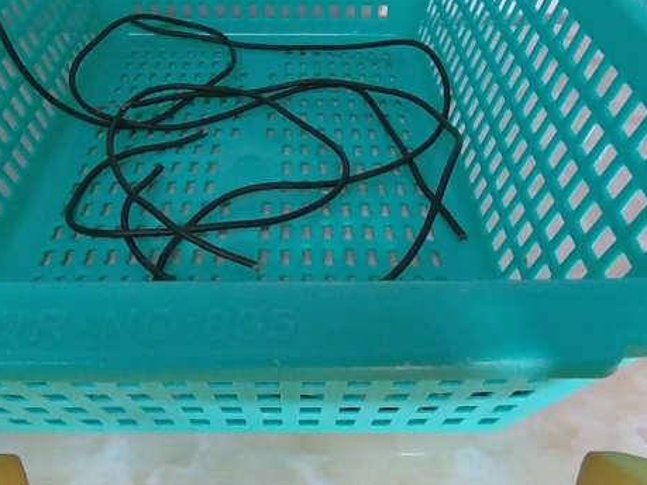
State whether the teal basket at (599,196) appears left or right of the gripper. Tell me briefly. Compared with the jaws, the teal basket at (599,196) is off to the right.
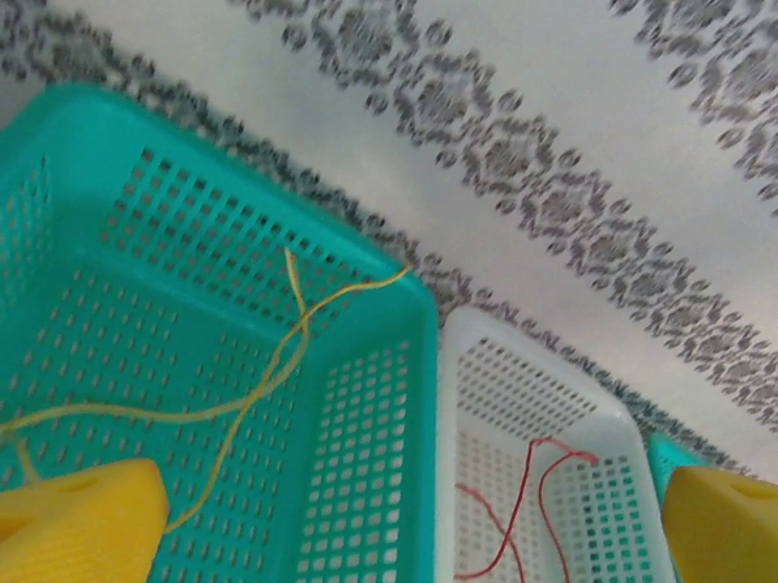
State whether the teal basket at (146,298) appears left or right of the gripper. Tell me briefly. Compared with the jaws, the teal basket at (146,298) is off to the left.
